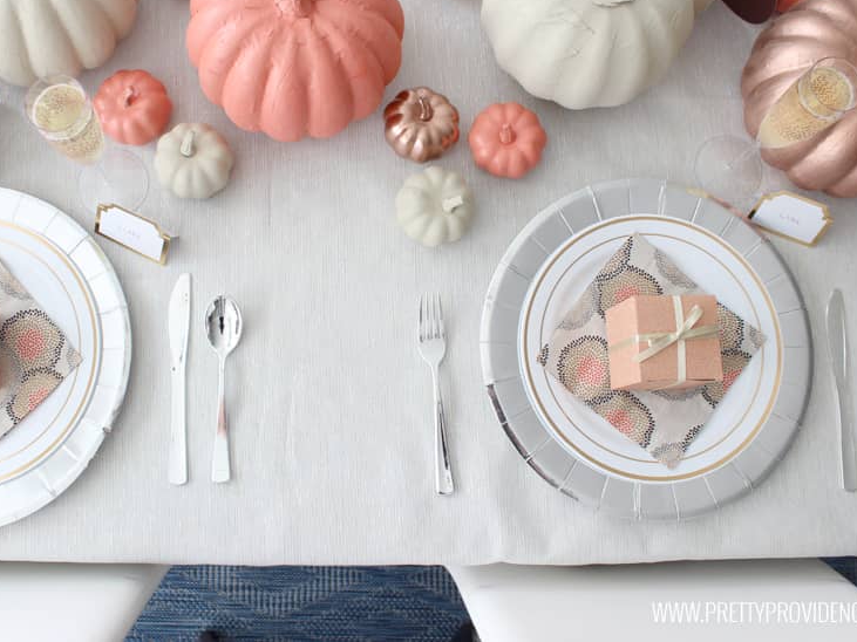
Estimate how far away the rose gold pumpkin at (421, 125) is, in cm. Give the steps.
Endpoints: (383, 125), (459, 125)
True size ≈ 10.3 cm
Apparent size = 459 - 383 = 76 px
Focal length ≈ 710 px
Distance = focal length × true size / apparent size = 710 × 10.3 / 76 = 96.2 cm
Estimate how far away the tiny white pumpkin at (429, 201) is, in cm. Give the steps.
Endpoints: (434, 165), (434, 247)
True size ≈ 10.9 cm
Apparent size = 247 - 165 = 82 px
Distance = focal length × true size / apparent size = 710 × 10.9 / 82 = 94.4 cm
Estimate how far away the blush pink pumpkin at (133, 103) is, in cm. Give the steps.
Endpoints: (93, 107), (173, 107)
True size ≈ 10.8 cm
Apparent size = 173 - 93 = 80 px
Distance = focal length × true size / apparent size = 710 × 10.8 / 80 = 95.9 cm
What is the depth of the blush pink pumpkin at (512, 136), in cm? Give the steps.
Endpoints: (467, 140), (547, 140)
True size ≈ 10.8 cm
Apparent size = 547 - 467 = 80 px
Distance = focal length × true size / apparent size = 710 × 10.8 / 80 = 95.9 cm
